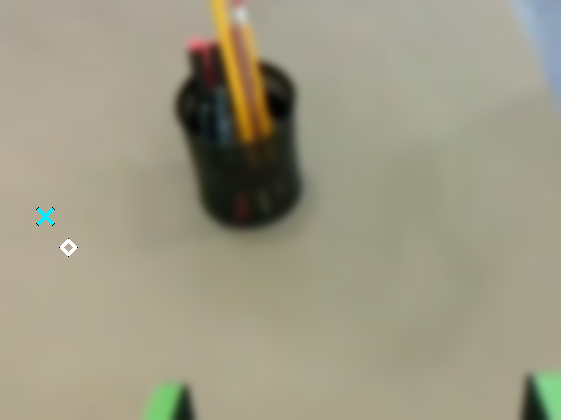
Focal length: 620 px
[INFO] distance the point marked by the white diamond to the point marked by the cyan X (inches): 1.7
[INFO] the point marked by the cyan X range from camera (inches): 19.4
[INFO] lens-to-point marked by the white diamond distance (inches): 18.6
